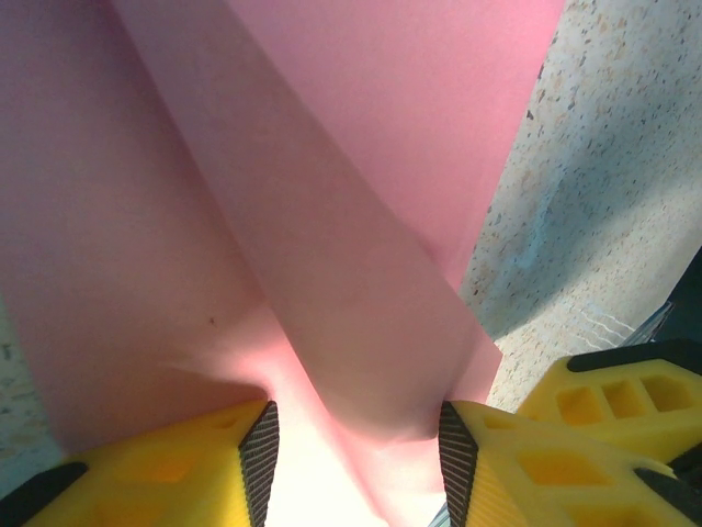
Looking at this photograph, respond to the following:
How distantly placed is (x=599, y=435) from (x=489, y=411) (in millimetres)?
52

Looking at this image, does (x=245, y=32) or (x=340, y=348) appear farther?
(x=340, y=348)

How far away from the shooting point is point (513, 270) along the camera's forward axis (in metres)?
0.146

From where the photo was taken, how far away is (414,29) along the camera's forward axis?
0.067 m

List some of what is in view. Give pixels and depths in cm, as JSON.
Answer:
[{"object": "pink paper", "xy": [330, 219], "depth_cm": 7.4}]

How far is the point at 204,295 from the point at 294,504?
0.275ft

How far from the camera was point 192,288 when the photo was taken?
0.065 meters

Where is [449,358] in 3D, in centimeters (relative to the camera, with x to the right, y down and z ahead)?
(2.5, 2.5, 11.0)

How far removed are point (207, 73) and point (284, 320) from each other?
4.4 cm

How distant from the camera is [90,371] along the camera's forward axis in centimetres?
6.1

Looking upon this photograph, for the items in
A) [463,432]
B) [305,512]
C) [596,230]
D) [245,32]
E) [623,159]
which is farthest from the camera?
[596,230]

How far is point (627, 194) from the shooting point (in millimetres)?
190

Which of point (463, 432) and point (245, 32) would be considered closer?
point (245, 32)

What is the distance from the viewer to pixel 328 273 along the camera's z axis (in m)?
0.079

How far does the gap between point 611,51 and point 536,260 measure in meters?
0.070

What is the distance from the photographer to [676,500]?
54 millimetres

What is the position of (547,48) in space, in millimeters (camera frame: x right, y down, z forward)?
(44, -48, 95)

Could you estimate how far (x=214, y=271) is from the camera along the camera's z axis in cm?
6.5
